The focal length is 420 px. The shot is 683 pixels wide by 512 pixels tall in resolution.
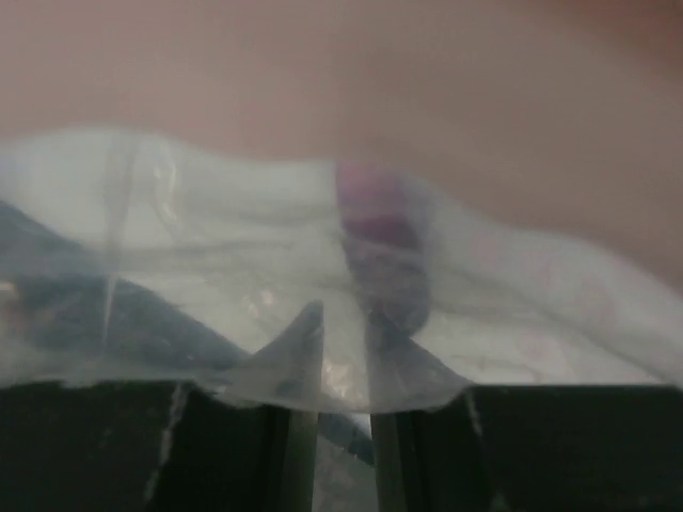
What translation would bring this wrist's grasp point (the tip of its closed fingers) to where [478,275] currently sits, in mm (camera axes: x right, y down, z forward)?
(84, -6, 110)

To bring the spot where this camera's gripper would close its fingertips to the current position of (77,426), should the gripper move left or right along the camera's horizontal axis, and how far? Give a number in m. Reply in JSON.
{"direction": "left", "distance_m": 0.020}

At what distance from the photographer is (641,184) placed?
237 millimetres

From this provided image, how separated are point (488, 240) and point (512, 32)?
0.385 feet

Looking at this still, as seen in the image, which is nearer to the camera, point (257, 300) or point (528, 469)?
point (528, 469)

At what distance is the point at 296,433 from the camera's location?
7.5 centimetres

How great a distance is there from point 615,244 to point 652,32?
0.377 ft

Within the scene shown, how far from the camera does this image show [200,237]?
0.269 metres

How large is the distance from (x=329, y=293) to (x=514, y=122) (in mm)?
151

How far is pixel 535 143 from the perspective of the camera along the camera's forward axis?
24.3 centimetres

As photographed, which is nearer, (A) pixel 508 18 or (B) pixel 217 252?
(A) pixel 508 18

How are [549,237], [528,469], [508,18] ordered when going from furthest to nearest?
[549,237] → [508,18] → [528,469]

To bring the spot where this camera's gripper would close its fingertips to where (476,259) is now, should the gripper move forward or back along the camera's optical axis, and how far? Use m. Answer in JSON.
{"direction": "forward", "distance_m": 0.111}

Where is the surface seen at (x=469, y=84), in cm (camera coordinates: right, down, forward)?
(7.1, -10.1, 24.0)

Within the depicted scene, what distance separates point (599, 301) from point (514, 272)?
0.178 feet

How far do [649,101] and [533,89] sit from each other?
5.9cm

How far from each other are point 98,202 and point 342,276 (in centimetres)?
17.2

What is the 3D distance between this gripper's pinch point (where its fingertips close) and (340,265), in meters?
0.115

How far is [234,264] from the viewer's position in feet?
0.890

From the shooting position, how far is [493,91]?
23.8 cm

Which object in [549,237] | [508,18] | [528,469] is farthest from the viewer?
[549,237]

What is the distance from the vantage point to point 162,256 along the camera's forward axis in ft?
0.916

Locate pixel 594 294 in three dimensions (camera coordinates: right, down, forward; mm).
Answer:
(154, 22, 256)

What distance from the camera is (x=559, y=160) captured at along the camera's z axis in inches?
9.58

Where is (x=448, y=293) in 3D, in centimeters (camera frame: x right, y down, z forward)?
(6.4, 2.2, 26.0)

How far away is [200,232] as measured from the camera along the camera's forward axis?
10.58 inches
